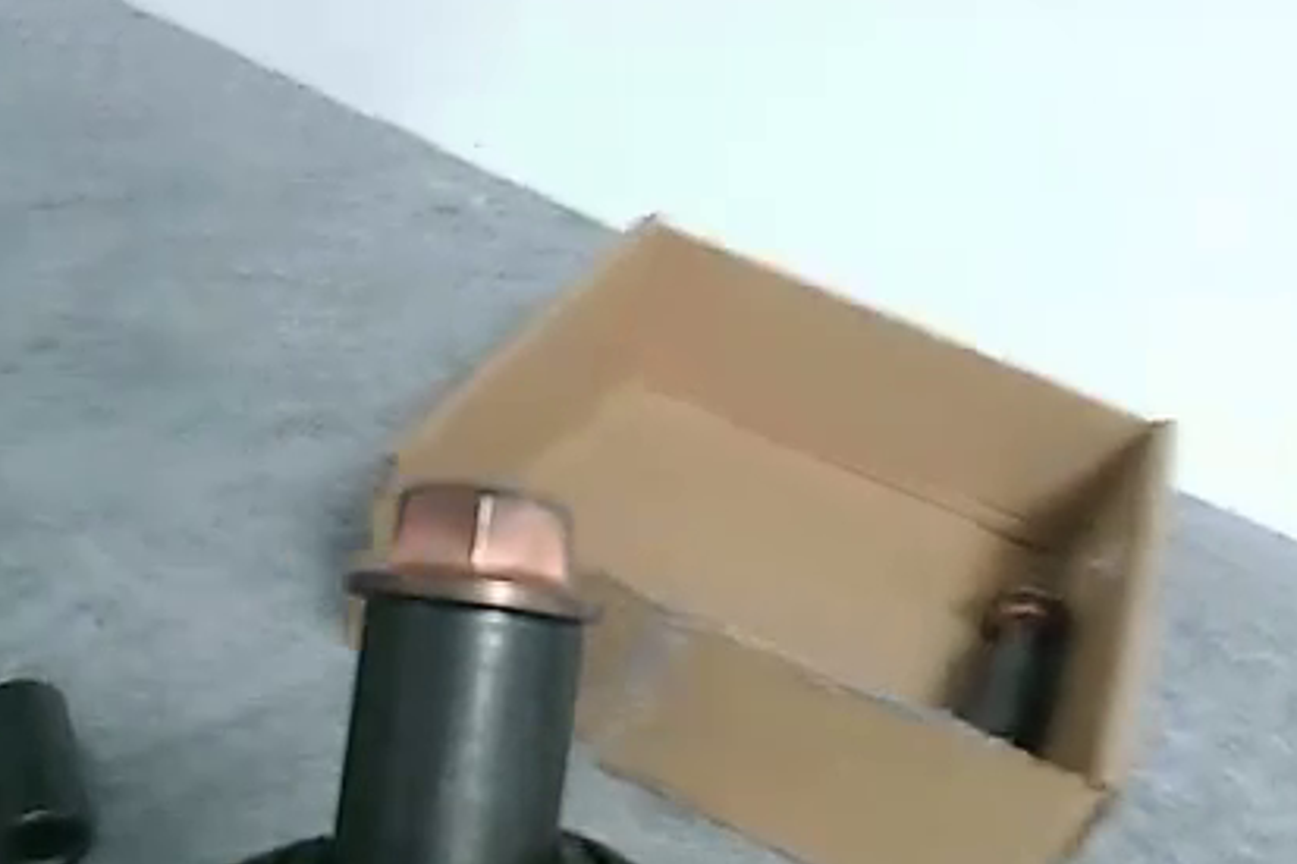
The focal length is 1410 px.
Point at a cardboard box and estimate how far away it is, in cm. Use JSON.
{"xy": [805, 488], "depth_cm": 38.9}
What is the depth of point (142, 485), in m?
0.338
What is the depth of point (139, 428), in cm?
35.5
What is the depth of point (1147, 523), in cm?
31.7
